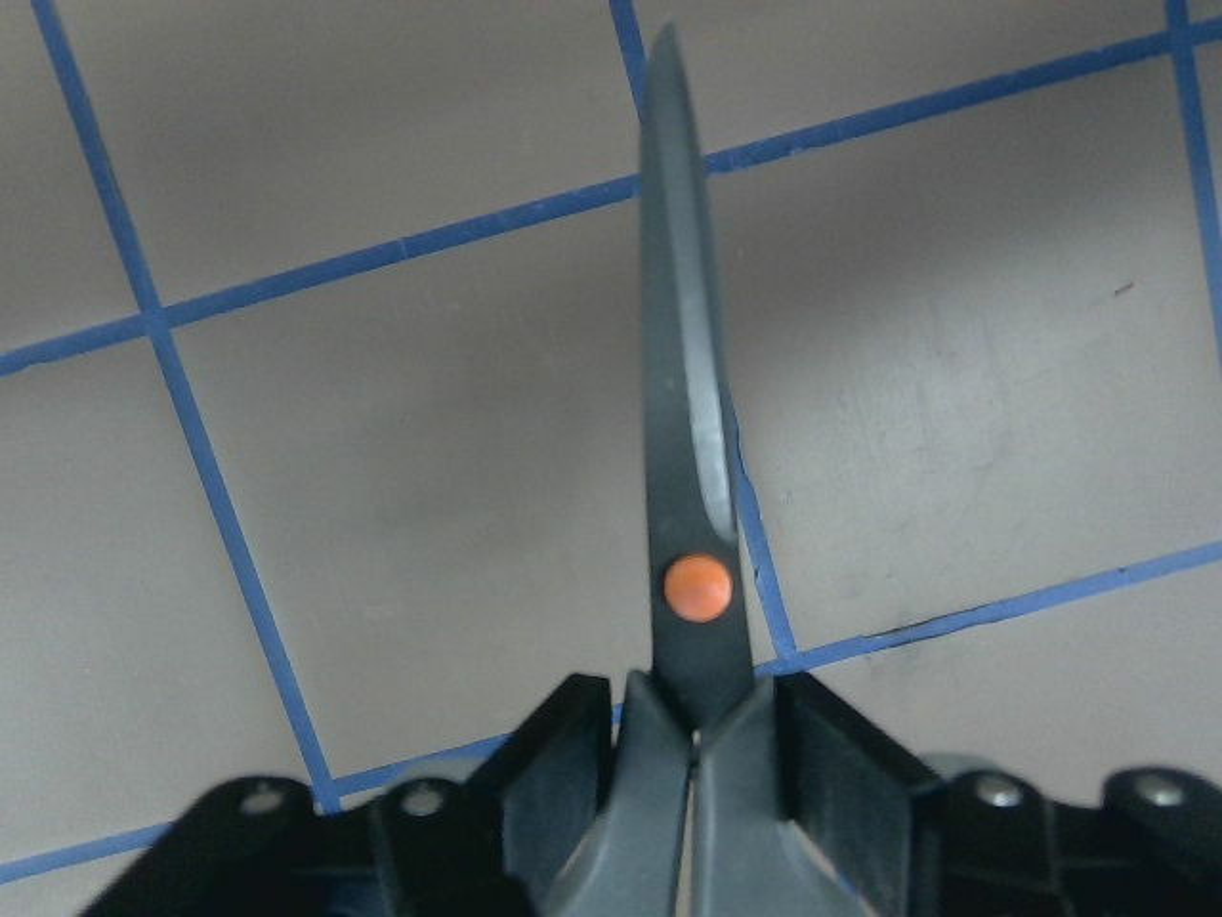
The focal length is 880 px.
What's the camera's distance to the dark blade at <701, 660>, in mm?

130 mm

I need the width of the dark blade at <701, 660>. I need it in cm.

1.1 cm

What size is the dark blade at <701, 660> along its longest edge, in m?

0.100 m

